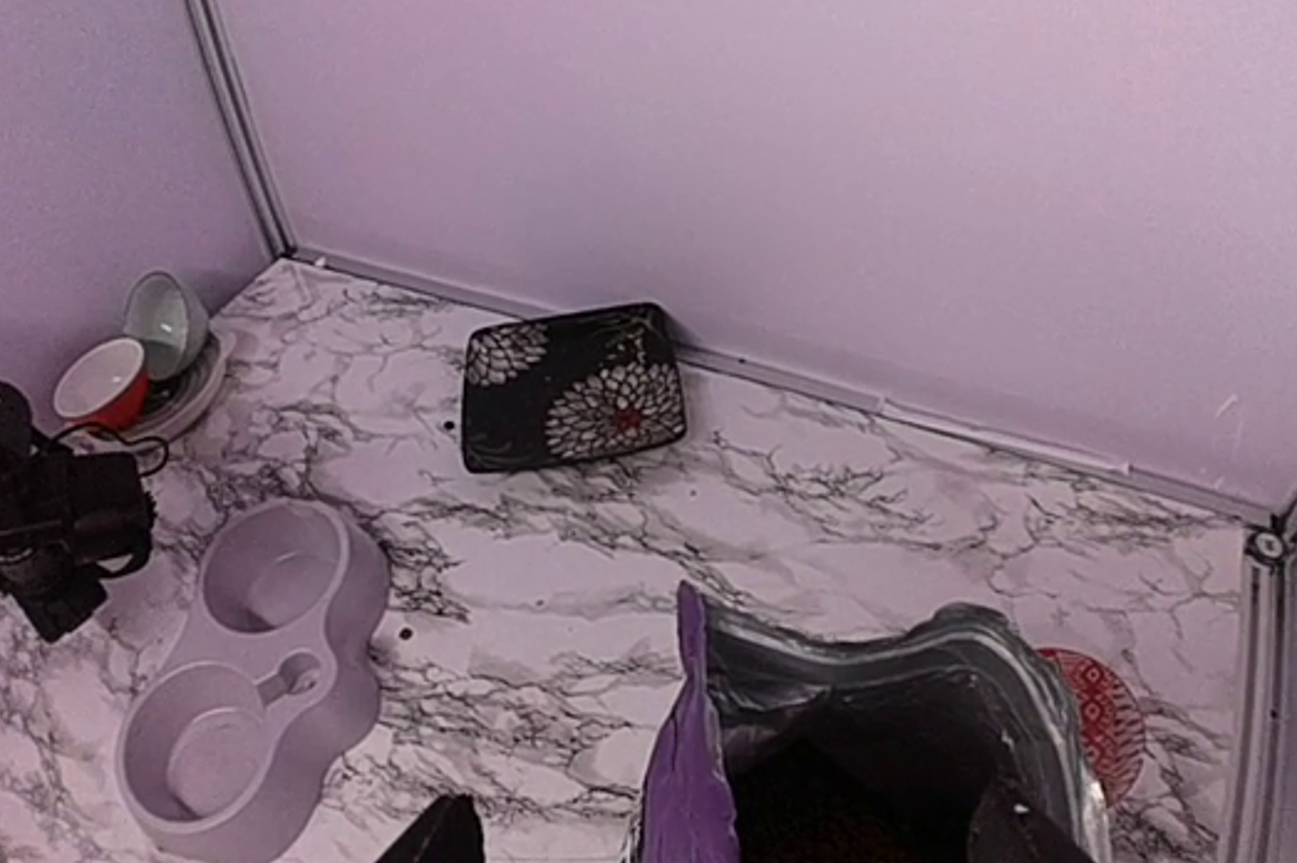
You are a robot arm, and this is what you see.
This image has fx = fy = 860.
Of the dark floral plate and the bag seen at (891, 732), the one nearer the lens is the bag.
The dark floral plate is roughly 7.7 inches across.
